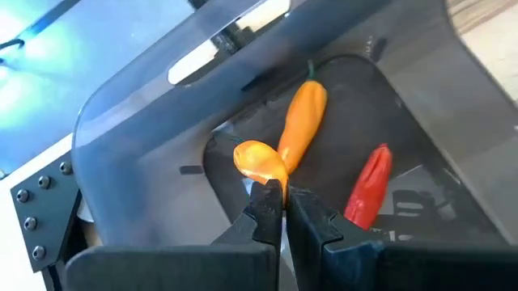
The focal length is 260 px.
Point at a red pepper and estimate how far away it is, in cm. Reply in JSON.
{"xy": [368, 186], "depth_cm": 13.0}
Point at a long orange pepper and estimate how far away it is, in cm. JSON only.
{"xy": [301, 125], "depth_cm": 14.5}
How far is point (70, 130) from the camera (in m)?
0.206
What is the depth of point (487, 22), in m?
0.137
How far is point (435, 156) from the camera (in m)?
0.136
